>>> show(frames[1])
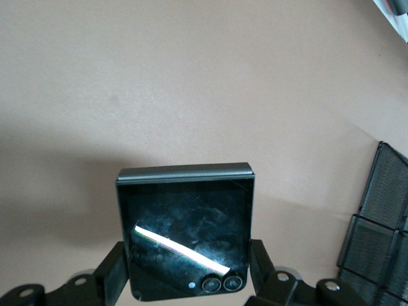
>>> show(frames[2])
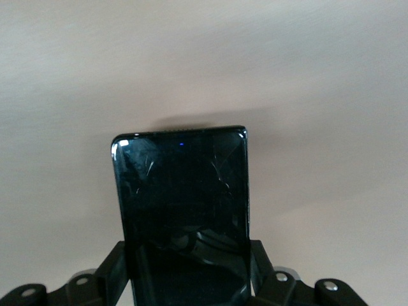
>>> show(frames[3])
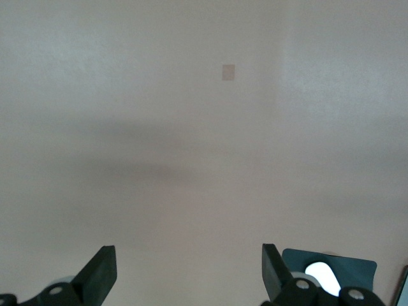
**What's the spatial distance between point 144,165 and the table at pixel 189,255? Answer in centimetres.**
About 23.3 centimeters.

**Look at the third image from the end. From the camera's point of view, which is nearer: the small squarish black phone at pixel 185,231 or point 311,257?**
The small squarish black phone at pixel 185,231.

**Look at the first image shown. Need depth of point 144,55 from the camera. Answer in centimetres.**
About 22.8 centimeters.

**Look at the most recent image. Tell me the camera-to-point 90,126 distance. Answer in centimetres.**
About 52.2 centimeters.

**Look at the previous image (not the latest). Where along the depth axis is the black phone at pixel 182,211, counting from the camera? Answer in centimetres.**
About 13.5 centimeters.

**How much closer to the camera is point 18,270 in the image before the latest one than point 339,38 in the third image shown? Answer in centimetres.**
26.4 centimeters.

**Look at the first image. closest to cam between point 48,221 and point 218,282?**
Point 218,282.

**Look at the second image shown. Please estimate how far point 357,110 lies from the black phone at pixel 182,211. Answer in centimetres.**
About 14.5 centimeters.

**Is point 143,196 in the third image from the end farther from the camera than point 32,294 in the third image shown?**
No.

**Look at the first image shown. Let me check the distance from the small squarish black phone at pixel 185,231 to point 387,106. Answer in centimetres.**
About 44.9 centimeters.

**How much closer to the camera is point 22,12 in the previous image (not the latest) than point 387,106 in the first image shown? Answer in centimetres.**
29.3 centimeters.

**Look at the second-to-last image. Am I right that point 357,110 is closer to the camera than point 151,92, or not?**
No.

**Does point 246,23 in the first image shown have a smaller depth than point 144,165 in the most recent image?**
Yes.

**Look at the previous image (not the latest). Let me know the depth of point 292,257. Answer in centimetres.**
About 22.1 centimeters.

